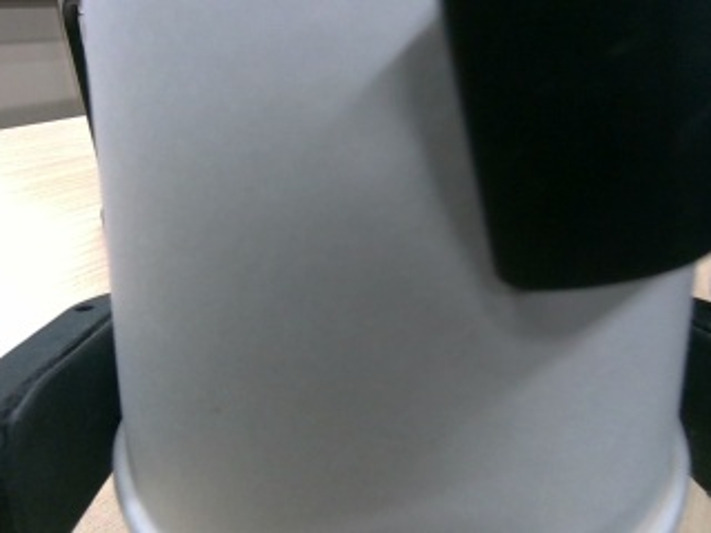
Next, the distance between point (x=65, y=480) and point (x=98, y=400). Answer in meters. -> They're about 0.011 m apart.
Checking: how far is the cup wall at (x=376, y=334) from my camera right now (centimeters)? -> Roughly 4.8 cm from the viewpoint.
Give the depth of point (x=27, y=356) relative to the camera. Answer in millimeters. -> It's roughly 66 mm from the lens.
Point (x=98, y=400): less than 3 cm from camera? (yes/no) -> no
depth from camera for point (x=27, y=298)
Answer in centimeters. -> Depth: 23.5 cm.
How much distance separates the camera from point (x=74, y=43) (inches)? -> It's 9.3 in away.
